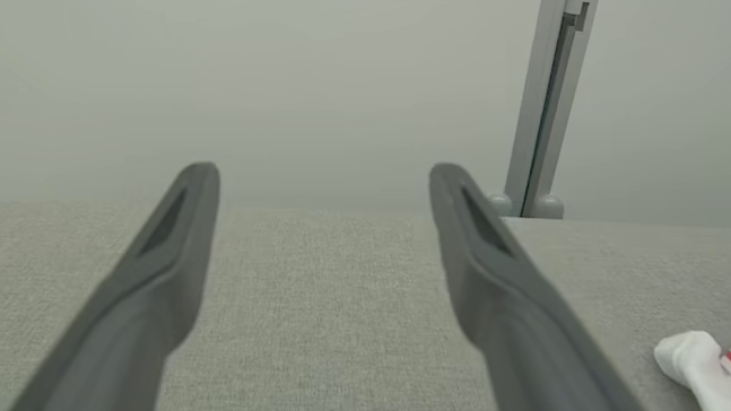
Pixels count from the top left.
**distance from camera to the spot at (302, 315), in millimetres? No need to be exact. Say it as you would aloud.**
three hundred twenty-nine millimetres

**Guess how far the spot at (110, 163) is from the lens. Give it in millimetres. No need to be exact. Say it as you would aloud.**
seven hundred twenty-seven millimetres

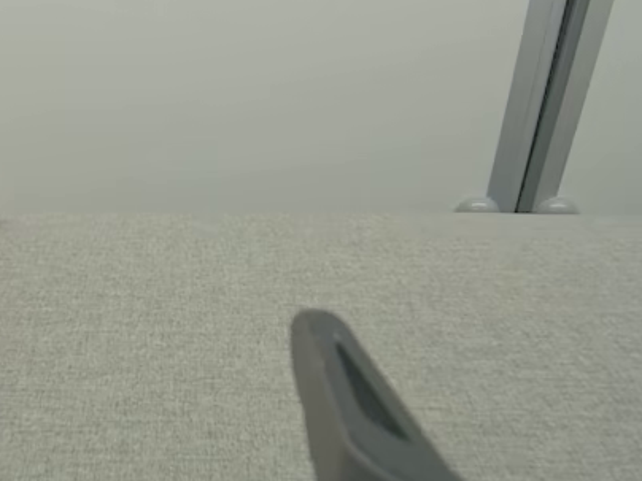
**distance from camera to the spot at (582, 29), in millimetres? No need to be exact. Say it as you would aloud.**
six hundred eighty-six millimetres

**Guess how far the spot at (180, 399) is from the lens. Give it in millimetres. No need to be exact. Say it as you would aloud.**
two hundred sixty-two millimetres

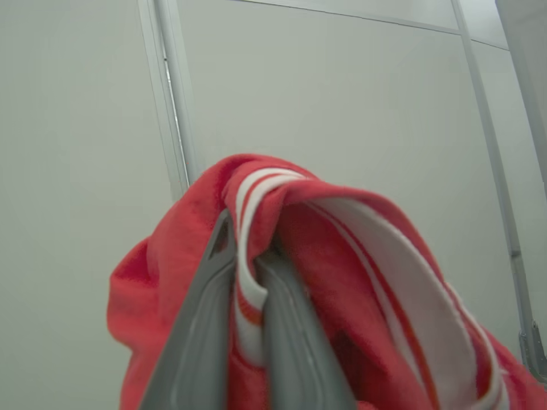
**distance from camera to the spot at (42, 323), in millimetres? No need to be exact. Say it as you would aloud.**
three hundred fifty millimetres

**Guess how far the spot at (75, 342) is from the lens. Give it in millimetres. No need to be exact. Say it as you would aloud.**
three hundred sixty-six millimetres

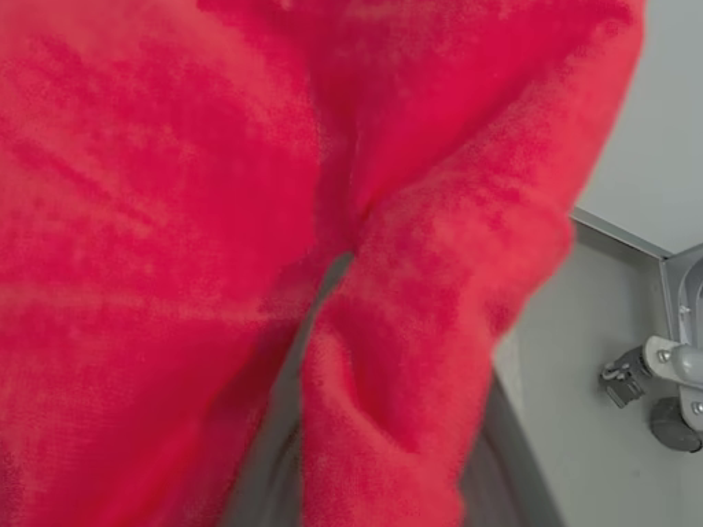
**distance from camera to the spot at (677, 195), in millimetres? No need to be exact. Say it as you would aloud.**
seven hundred four millimetres

**Guess how far the spot at (680, 3) is from the lens. Give it in millimetres. No need to be exact. Say it as you would aloud.**
four hundred ninety-six millimetres

